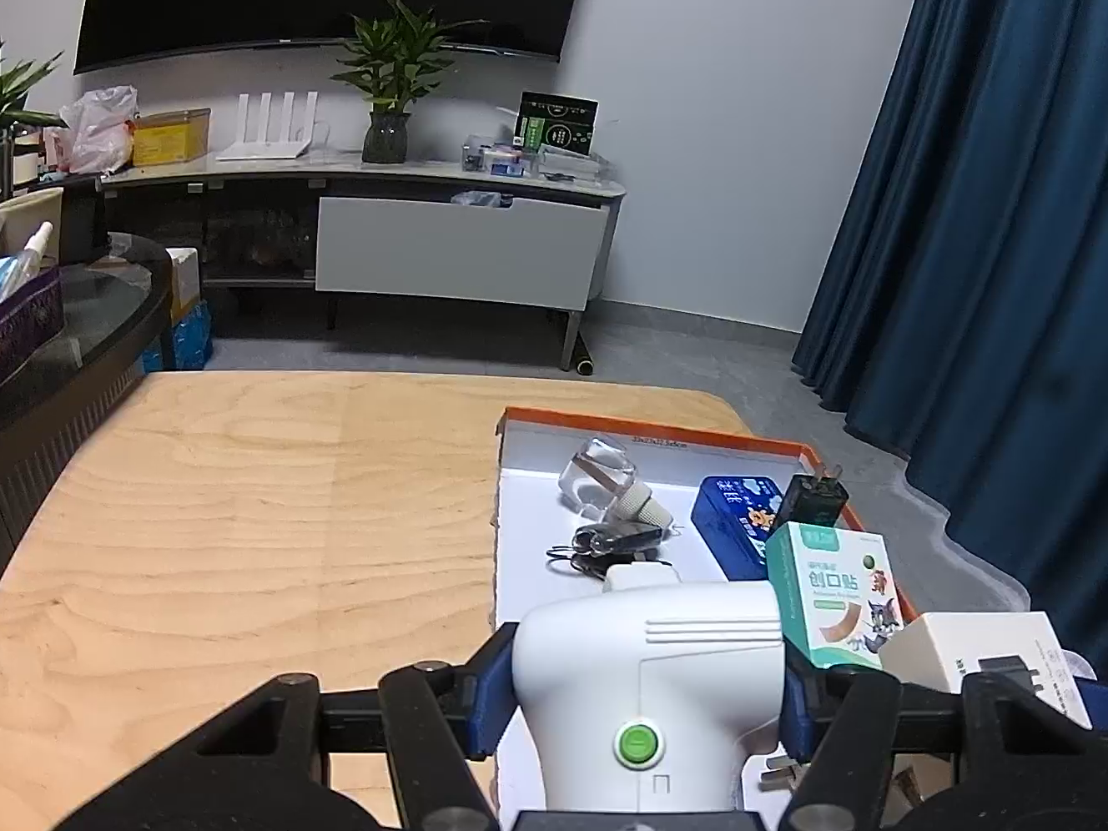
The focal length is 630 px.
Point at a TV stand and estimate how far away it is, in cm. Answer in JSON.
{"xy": [395, 210], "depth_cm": 109.8}
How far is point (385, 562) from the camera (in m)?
0.339
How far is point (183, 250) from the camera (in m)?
1.008
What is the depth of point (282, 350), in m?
1.274
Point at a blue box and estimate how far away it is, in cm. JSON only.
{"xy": [737, 523], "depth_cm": 39.0}
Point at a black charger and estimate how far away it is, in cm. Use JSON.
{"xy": [816, 498], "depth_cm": 35.7}
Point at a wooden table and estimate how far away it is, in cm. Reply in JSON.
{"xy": [228, 527], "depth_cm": 32.5}
